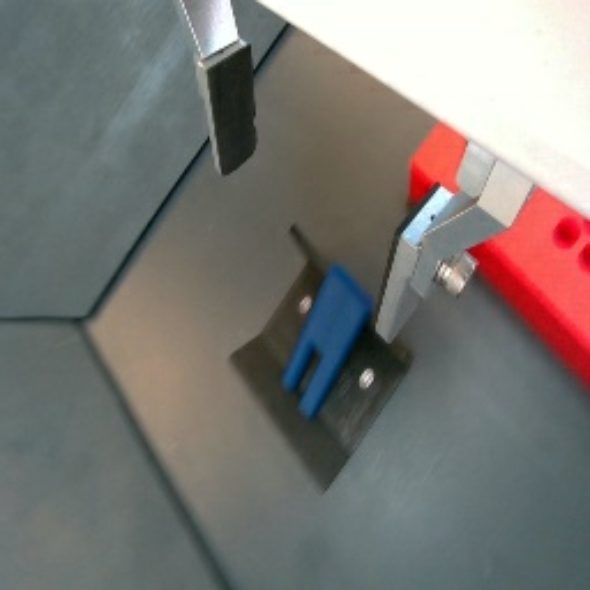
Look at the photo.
How far into the scene is the point at (31, 351), counting from the camera?
A) 388 mm
B) 702 mm
A) 388 mm

Hey, which is nearer the camera, the point at (478, 333) or the point at (157, 353)?
A) the point at (157, 353)
B) the point at (478, 333)
B) the point at (478, 333)

Is the point at (284, 411) nearer to the point the photo was taken from than the point at (28, 247)?
A) No
B) Yes
B) Yes

Looking at this photo, what's the depth of the point at (282, 353)?
A) 1363 mm
B) 173 mm
C) 684 mm
D) 344 mm
D) 344 mm

